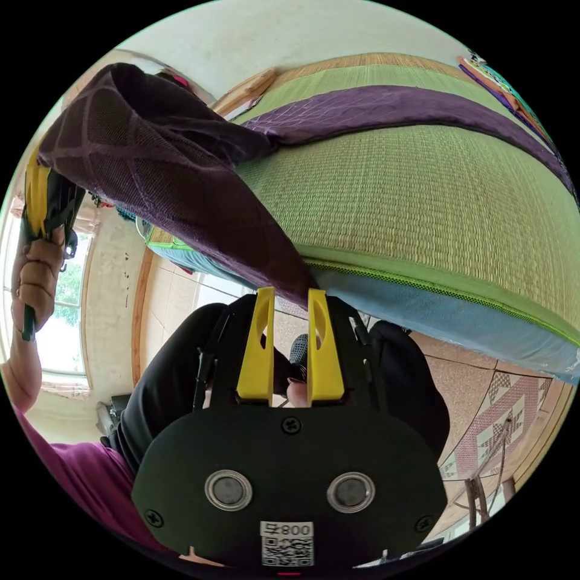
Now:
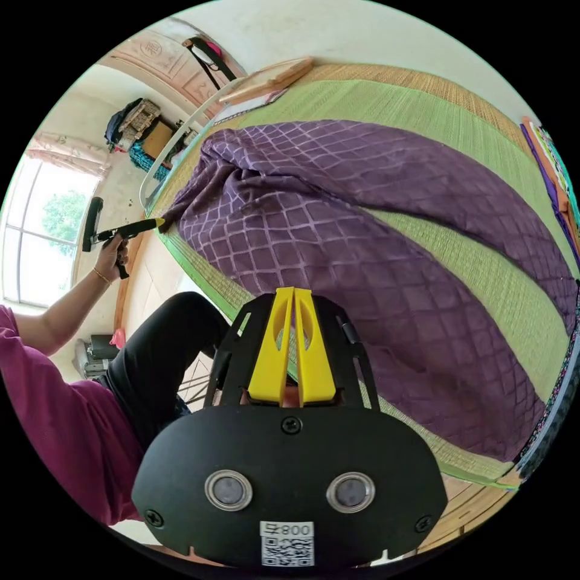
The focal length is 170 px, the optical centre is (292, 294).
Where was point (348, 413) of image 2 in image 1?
on the gripper
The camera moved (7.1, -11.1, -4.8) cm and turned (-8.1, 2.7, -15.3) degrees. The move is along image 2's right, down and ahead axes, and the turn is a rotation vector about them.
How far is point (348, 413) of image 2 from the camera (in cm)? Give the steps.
Same point in image 1: it moves with the camera, so can't triangulate
Depth by eye ≈ 4.7 cm
